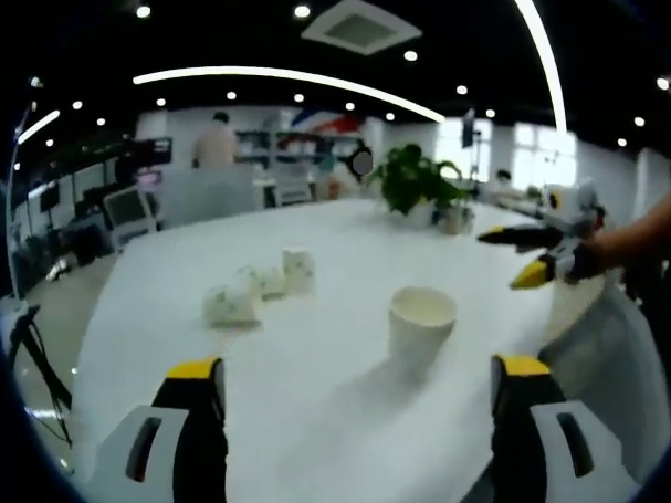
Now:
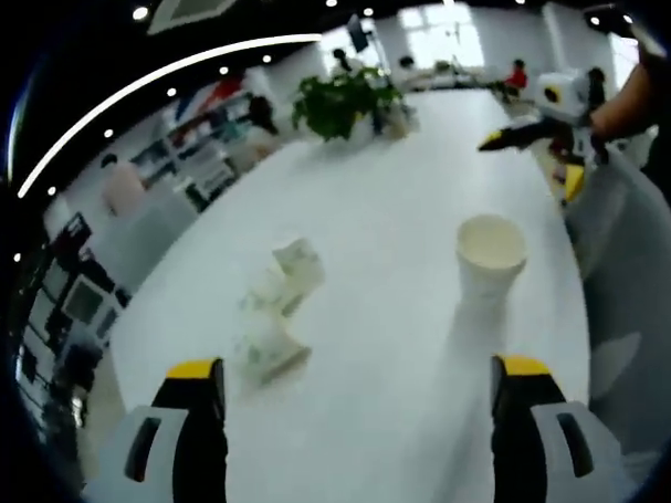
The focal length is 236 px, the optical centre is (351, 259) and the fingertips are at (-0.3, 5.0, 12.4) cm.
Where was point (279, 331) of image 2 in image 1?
[248, 299]
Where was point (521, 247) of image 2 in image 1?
[450, 313]
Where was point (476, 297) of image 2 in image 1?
[399, 353]
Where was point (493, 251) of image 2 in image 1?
[424, 314]
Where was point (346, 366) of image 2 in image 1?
[274, 350]
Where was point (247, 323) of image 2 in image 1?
[233, 281]
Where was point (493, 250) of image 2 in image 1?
[425, 314]
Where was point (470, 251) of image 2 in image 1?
[404, 311]
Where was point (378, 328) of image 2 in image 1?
[316, 342]
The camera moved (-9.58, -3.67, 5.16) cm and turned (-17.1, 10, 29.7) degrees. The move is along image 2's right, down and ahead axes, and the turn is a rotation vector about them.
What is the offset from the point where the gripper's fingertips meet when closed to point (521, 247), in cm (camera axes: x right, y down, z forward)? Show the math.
Same point in image 1: (450, 313)
Lens distortion: too large to triangulate
Estimated depth ≈ 17.8 cm
Right of the camera ≈ 15.8 cm
Down from the camera ≈ -1.2 cm
From the fingertips = (right, down, depth) - fingertips = (15.8, -1.2, 17.8) - (-0.3, 5.0, 12.4) = (16.1, -6.2, 5.4) cm
Is that point where the fingertips would close? no
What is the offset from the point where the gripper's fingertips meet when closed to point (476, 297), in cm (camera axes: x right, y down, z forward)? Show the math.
Same point in image 1: (399, 353)
Lens distortion: too large to triangulate
Estimated depth ≈ 21.5 cm
Right of the camera ≈ 12.8 cm
Down from the camera ≈ 3.9 cm
From the fingertips = (right, down, depth) - fingertips = (12.8, 3.9, 21.5) - (-0.3, 5.0, 12.4) = (13.1, -1.1, 9.1) cm
Is that point where the fingertips would close? no
